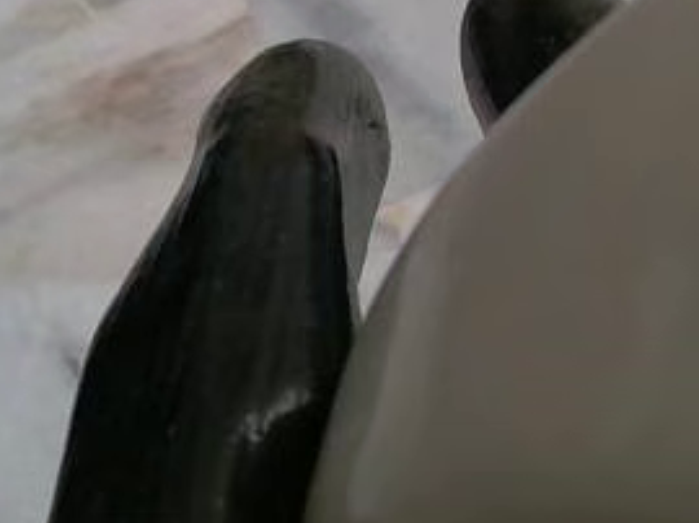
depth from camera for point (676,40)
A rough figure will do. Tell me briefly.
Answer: Looks like 6 cm.
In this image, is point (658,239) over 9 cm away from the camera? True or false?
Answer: false
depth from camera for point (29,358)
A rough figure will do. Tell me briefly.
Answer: Maybe 84 cm.
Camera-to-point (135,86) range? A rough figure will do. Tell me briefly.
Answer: 90 cm or so.
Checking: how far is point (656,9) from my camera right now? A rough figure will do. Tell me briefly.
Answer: 7 cm.
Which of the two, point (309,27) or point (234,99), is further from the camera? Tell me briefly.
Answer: The more distant is point (309,27).
